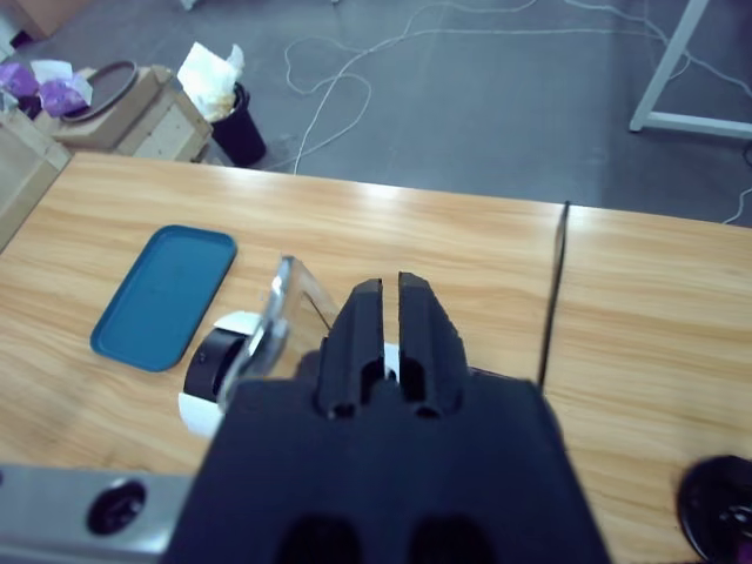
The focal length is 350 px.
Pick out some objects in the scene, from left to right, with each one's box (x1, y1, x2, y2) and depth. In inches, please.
- cardboard box: [0, 110, 70, 250]; 32.1 in
- cardboard box: [34, 67, 172, 150]; 38.2 in
- purple package: [39, 79, 88, 118]; 37.9 in
- black ring: [61, 60, 139, 123]; 38.4 in
- black round object: [61, 61, 139, 123]; 39.3 in
- blue plastic tray: [90, 226, 236, 371]; 21.4 in
- cardboard box: [114, 86, 213, 161]; 46.6 in
- white plastic bag: [177, 42, 244, 122]; 58.2 in
- black trash bin: [213, 82, 267, 167]; 63.0 in
- black round object: [677, 456, 752, 563]; 12.9 in

